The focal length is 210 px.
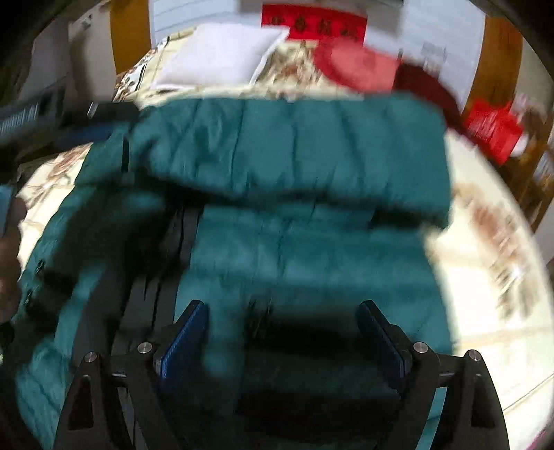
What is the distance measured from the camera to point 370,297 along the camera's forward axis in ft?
0.431

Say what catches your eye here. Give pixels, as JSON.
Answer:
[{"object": "jacket", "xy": [294, 156]}]

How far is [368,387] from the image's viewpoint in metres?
0.097

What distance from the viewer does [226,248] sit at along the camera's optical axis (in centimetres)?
15.1

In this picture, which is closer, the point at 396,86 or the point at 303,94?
the point at 303,94

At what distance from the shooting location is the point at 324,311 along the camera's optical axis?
12.6 centimetres

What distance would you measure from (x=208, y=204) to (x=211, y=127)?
0.067 metres

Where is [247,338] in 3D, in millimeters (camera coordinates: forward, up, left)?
(116, -53, 17)

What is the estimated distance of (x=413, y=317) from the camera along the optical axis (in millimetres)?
122

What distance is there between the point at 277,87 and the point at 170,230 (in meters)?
0.562

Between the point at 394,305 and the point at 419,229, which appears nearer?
the point at 394,305

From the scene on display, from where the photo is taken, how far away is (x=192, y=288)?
0.133 meters

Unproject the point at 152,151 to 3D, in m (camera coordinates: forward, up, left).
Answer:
(0.142, 0.079, 0.103)

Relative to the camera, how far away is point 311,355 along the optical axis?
11.0 cm

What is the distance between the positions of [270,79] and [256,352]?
2.846 feet

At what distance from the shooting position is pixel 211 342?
11.4 centimetres

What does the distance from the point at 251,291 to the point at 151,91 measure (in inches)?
36.04

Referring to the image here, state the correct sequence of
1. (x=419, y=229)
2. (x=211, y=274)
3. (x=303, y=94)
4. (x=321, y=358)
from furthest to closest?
(x=303, y=94) > (x=419, y=229) > (x=211, y=274) > (x=321, y=358)
